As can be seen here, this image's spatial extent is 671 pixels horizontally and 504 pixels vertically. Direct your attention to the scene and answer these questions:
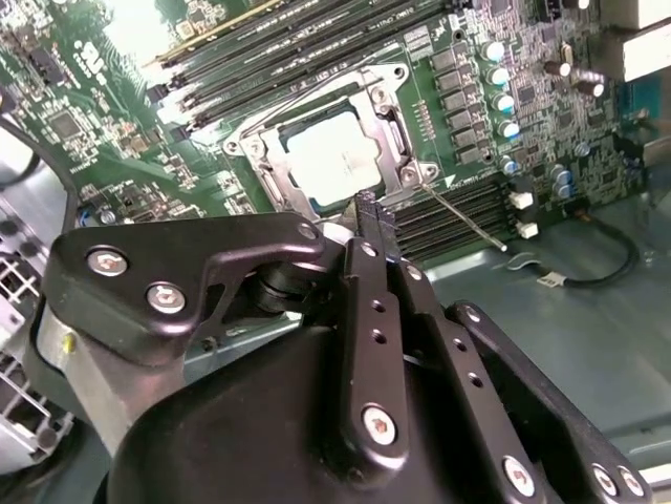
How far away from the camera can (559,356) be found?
0.184 m

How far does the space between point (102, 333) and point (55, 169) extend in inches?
7.53

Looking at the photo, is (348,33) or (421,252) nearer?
(348,33)

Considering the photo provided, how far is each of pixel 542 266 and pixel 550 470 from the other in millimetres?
169

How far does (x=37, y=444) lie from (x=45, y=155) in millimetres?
158

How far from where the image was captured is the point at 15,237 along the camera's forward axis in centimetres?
25.4

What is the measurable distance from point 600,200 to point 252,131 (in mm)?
204

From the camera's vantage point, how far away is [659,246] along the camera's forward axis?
198mm

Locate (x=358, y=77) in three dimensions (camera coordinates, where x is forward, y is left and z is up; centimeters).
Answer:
(20.4, -1.2, 8.5)

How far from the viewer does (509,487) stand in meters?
0.061

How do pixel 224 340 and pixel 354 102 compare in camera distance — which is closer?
pixel 354 102

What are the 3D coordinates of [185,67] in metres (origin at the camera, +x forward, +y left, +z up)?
(0.197, 0.071, 0.087)

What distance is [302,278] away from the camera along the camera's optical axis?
10.8 centimetres

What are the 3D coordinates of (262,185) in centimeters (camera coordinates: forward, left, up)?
(22.9, 3.9, 3.5)

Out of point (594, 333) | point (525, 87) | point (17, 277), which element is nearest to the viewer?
point (594, 333)

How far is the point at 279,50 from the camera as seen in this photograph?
7.73 inches

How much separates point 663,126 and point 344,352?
0.222 metres

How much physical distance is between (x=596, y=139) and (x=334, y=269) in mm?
193

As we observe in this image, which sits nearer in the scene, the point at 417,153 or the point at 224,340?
the point at 417,153

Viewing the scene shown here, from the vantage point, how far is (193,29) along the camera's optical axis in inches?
7.58

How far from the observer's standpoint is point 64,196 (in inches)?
9.79

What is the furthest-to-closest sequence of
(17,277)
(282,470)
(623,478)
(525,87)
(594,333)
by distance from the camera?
(17,277) → (525,87) → (594,333) → (623,478) → (282,470)

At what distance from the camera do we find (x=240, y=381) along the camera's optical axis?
67 millimetres
